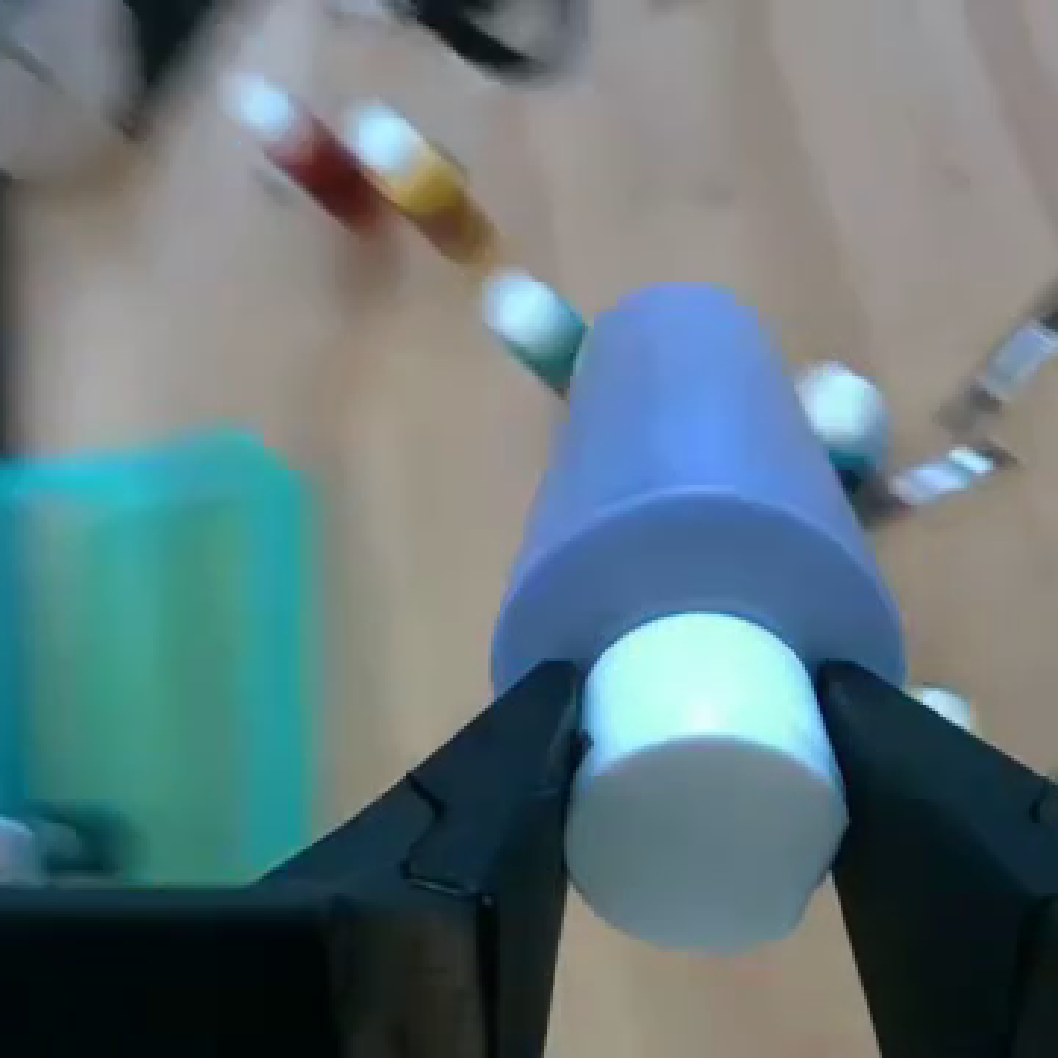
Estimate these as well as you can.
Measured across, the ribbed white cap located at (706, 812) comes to 2.4 centimetres.
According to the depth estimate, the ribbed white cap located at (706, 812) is 8.8 centimetres from the camera.
